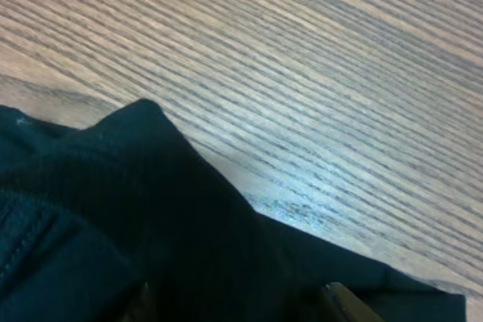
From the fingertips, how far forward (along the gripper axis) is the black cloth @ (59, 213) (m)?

0.010 m

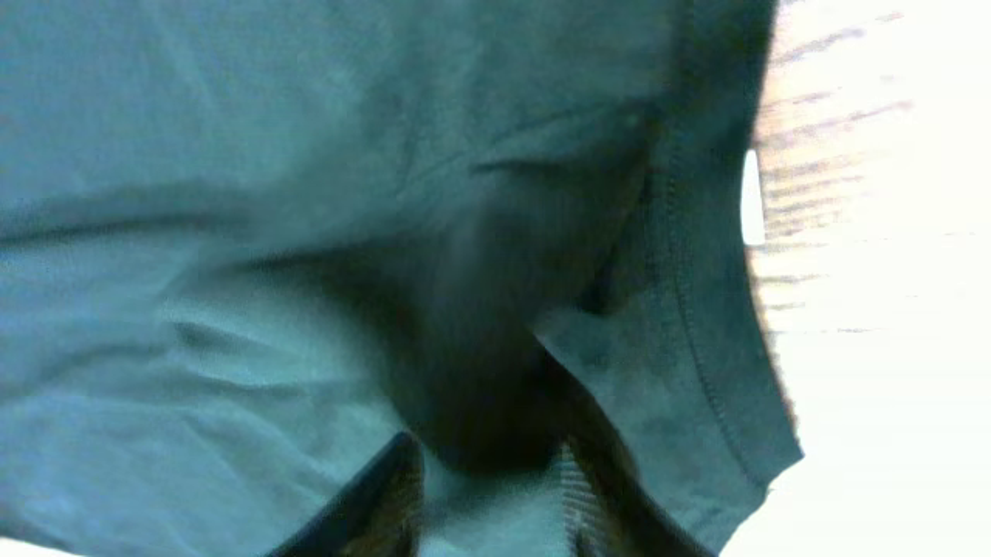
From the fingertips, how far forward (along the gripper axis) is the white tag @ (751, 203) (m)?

0.061 m

